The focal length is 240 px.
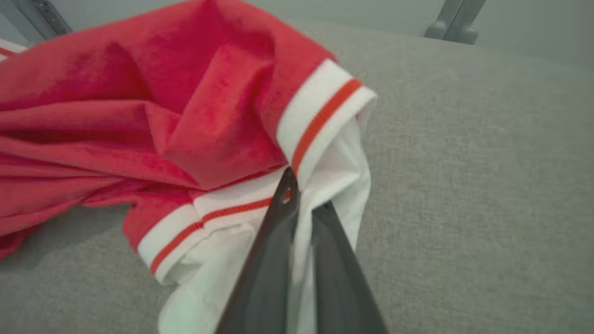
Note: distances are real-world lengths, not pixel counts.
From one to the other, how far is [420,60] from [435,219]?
142 millimetres

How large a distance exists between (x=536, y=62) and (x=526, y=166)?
14.1 cm

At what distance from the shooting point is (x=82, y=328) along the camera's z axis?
4.07 inches

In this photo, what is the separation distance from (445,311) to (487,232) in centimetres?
4.7

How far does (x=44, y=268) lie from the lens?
4.58 inches

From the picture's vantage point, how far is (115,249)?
120 mm

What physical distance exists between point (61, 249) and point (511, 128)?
28.5cm

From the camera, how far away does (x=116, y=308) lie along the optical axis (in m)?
0.107

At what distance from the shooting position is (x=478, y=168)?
0.455 ft

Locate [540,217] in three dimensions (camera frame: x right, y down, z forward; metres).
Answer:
(0.133, 0.028, 0.124)

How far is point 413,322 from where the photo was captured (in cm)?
10.3

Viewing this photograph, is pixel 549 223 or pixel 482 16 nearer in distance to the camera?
pixel 549 223

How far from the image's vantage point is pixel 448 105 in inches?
6.54

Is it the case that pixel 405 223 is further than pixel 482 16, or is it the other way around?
pixel 482 16

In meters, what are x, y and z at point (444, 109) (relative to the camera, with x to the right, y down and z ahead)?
(0.104, -0.040, 0.164)

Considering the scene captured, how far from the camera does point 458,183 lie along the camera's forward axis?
134 mm

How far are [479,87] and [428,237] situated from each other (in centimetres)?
13.6

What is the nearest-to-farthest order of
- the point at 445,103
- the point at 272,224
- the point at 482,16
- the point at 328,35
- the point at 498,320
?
the point at 272,224, the point at 498,320, the point at 445,103, the point at 328,35, the point at 482,16

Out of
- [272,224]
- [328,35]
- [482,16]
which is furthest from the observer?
[482,16]

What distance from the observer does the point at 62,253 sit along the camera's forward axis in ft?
0.393

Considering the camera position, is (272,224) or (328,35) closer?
(272,224)

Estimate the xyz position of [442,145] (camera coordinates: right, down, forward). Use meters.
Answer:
(0.092, -0.014, 0.148)

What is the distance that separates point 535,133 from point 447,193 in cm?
8.9
